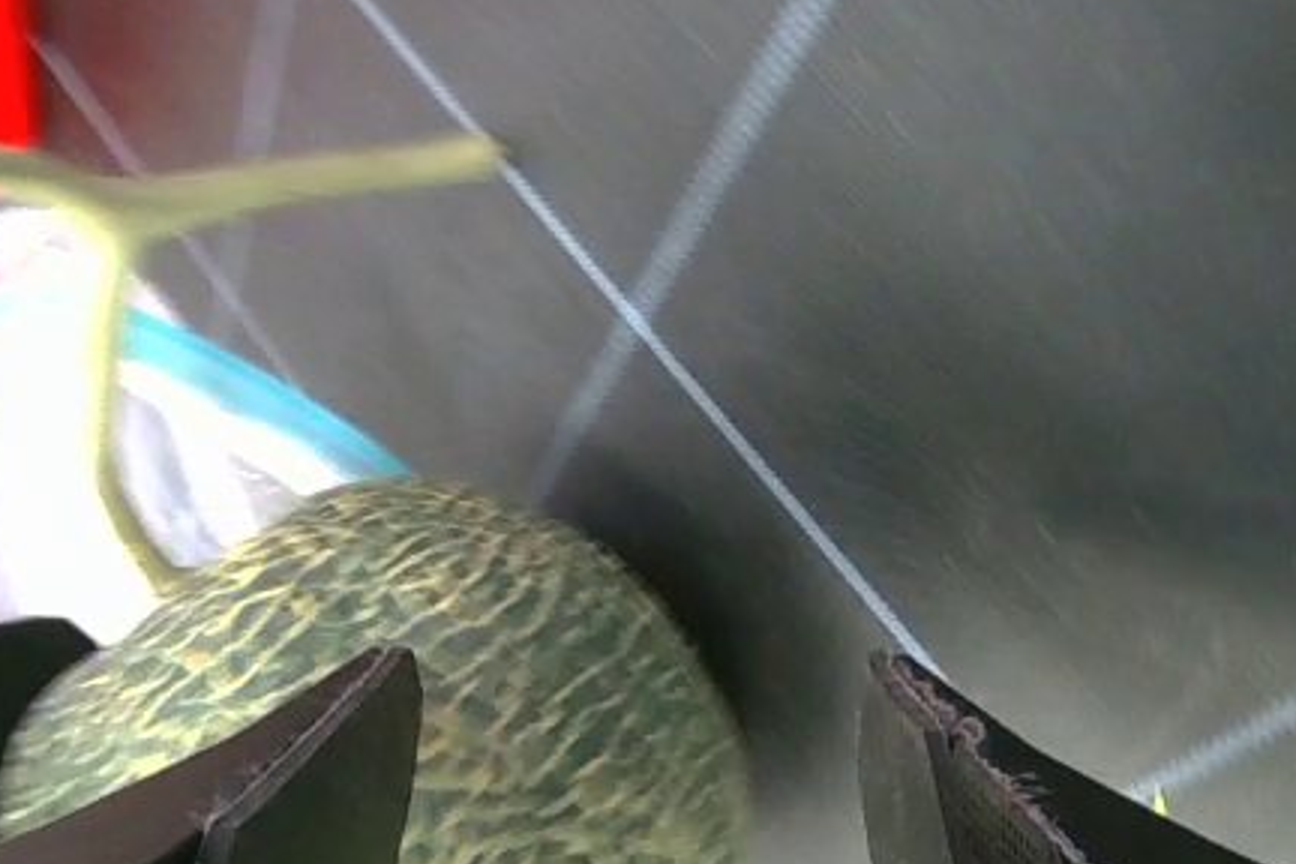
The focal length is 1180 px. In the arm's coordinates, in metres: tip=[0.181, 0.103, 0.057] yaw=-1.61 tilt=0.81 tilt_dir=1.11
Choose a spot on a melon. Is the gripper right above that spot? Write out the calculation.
Melon: at (502, 814)
Going straight down, the gripper lands at: (876, 524)
Error right in the picture ~ -0.012 m
Error up in the picture ~ -0.022 m
Picture right, in the arm's axes = (cos(yaw), sin(yaw)) = (cos(-1.61), sin(-1.61)) = (-0.039, -0.999)
Picture up, in the arm's axes = (-sin(yaw), cos(yaw)) = (0.999, -0.039)
Move = error right * picture right + error up * picture up = -0.012 * (-0.039, -0.999) + (-0.022) * (0.999, -0.039) = (-0.022, 0.013) m
Goal = tip + move = (0.181, 0.103) + (-0.022, 0.013) = (0.159, 0.116) m
Distance to move = sqrt((-0.022)**2 + 0.013**2) = 0.026 m
Lined up (within 0.02 m)? 0.026 >= 0.02, so no
